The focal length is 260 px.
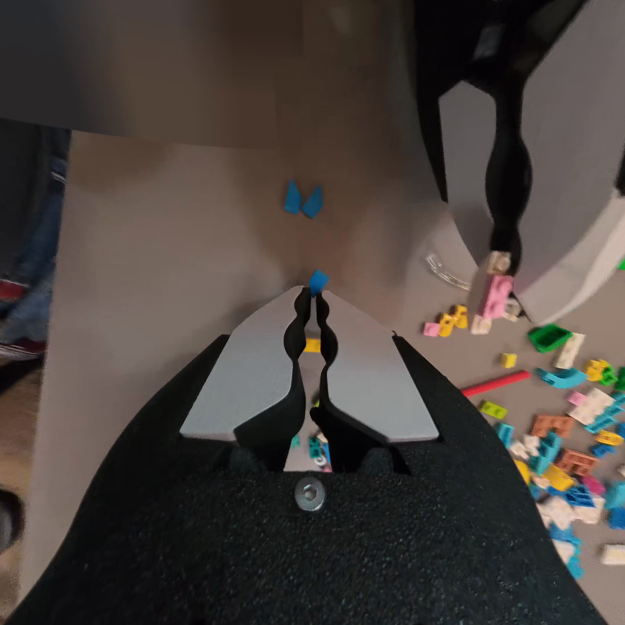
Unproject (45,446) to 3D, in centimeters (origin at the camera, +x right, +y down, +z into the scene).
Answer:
(-18.8, 9.4, 18.4)

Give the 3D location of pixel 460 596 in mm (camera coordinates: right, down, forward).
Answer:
(22, 42, 38)

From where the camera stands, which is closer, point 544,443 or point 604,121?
point 604,121

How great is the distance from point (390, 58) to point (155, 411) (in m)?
0.178

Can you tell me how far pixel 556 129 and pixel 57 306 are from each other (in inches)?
9.42

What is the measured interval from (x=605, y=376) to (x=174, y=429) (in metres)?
0.249

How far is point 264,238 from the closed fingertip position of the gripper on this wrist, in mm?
43

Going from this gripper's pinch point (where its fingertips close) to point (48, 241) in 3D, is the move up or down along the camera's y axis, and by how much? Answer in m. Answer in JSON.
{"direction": "up", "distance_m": 0.056}

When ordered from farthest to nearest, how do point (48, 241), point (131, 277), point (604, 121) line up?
point (48, 241) → point (131, 277) → point (604, 121)

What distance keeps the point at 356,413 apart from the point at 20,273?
0.332 metres

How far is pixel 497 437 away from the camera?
6.3 cm

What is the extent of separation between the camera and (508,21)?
77mm

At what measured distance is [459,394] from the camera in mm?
74

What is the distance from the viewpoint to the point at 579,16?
0.194ft

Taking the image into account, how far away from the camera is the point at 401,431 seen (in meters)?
0.064

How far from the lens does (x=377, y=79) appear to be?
0.129 meters

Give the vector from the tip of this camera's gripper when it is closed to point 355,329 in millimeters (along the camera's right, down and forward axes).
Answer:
(16, 16, -46)

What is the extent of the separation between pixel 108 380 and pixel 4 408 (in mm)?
1350

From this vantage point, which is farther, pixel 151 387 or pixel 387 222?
pixel 151 387

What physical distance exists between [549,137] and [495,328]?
0.120m

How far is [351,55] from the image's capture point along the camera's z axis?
126mm

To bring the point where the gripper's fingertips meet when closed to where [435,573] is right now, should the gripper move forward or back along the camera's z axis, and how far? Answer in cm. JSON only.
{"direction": "back", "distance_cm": 10.3}

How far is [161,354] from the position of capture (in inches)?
6.57

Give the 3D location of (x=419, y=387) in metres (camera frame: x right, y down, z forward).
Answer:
(0.031, 0.022, 0.076)

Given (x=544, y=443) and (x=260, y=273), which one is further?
(x=544, y=443)

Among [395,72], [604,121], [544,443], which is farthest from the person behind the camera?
[544,443]

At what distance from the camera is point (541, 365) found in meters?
0.171
